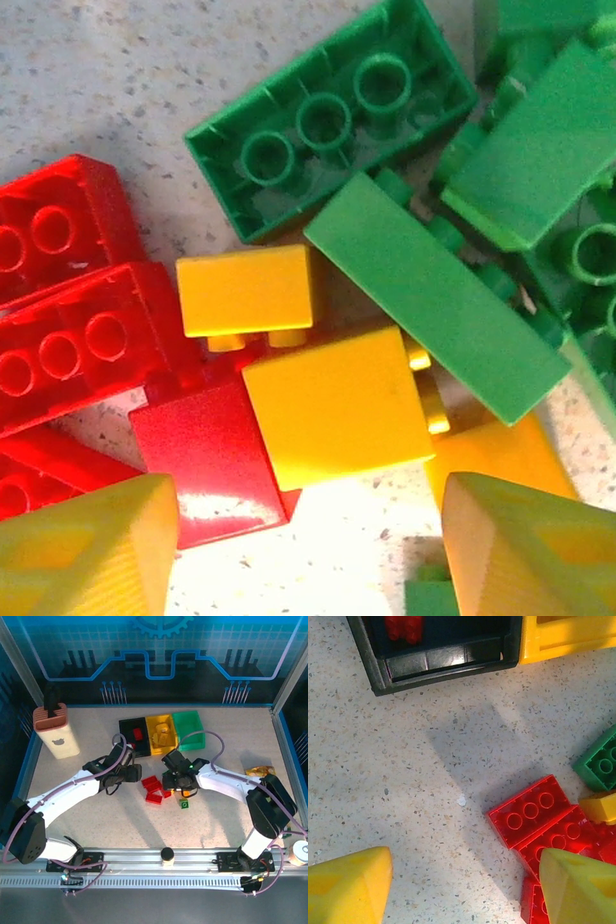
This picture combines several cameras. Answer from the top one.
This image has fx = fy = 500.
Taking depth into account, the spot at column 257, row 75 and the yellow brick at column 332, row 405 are 10 centimetres apart.
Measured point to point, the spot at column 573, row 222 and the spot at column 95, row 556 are 12 centimetres apart.
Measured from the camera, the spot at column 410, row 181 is 14 centimetres away.
